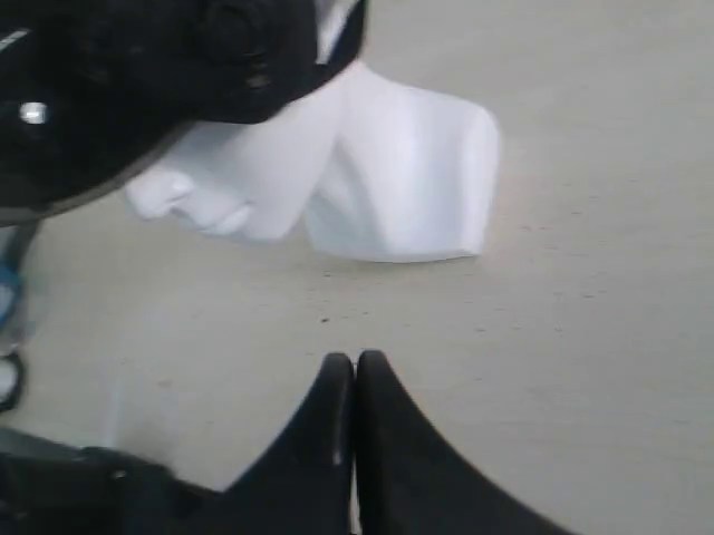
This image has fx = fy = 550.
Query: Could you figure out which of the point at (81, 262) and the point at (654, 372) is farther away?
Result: the point at (81, 262)
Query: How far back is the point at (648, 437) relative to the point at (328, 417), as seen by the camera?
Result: 25.5 cm
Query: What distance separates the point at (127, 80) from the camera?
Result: 20.4 cm
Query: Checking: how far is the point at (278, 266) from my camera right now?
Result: 58.1 cm
